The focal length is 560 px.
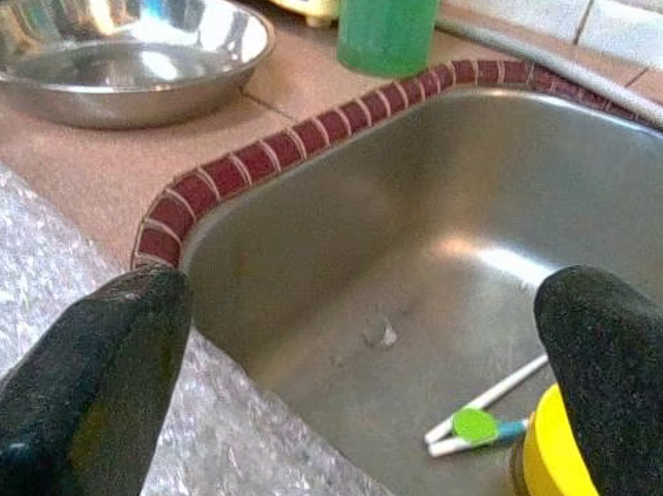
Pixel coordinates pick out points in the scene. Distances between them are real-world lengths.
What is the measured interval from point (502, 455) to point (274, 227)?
0.189 meters

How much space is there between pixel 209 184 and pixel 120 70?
129 mm

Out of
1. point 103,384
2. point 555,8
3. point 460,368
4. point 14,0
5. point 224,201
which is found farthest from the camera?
point 555,8

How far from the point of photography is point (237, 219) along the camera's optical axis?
259 millimetres

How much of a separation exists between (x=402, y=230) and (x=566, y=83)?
5.85 inches

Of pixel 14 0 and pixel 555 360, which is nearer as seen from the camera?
pixel 555 360

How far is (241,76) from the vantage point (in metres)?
0.280

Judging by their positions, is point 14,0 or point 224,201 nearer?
point 224,201

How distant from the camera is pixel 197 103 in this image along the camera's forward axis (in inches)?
10.67

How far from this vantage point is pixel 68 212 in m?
0.212

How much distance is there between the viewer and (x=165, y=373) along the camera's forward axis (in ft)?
0.280

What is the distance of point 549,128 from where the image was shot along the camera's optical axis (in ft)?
1.253

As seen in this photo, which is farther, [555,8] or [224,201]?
[555,8]

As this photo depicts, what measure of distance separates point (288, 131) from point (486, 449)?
0.217m

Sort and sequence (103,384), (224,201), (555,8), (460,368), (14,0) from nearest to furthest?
(103,384)
(224,201)
(14,0)
(460,368)
(555,8)

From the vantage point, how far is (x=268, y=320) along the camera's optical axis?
1.070 feet

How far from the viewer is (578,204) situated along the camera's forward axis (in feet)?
1.289

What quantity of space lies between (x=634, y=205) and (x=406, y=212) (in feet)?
0.493

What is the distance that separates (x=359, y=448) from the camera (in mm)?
324

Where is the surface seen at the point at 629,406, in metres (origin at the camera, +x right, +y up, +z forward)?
(0.040, -0.022, 0.076)

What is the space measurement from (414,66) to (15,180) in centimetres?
24.2

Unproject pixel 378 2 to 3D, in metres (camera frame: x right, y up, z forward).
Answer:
(0.027, 0.143, 0.321)

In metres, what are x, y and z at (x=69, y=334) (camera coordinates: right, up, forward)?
(-0.034, -0.011, 0.070)
